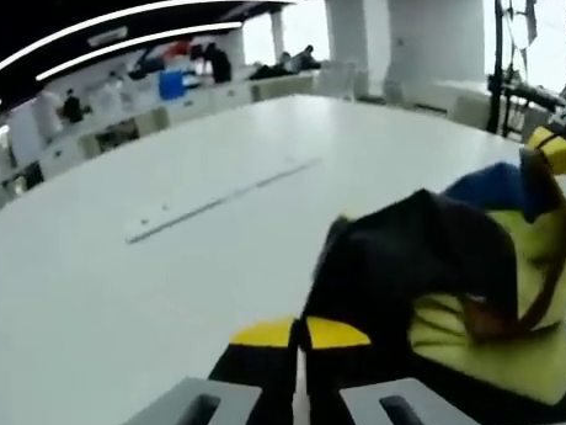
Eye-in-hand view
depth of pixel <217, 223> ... 28.0 cm.
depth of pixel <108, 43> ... 404.2 cm.
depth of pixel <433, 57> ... 347.5 cm.
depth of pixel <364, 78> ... 311.9 cm.
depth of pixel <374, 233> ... 13.9 cm.
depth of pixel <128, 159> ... 55.4 cm.
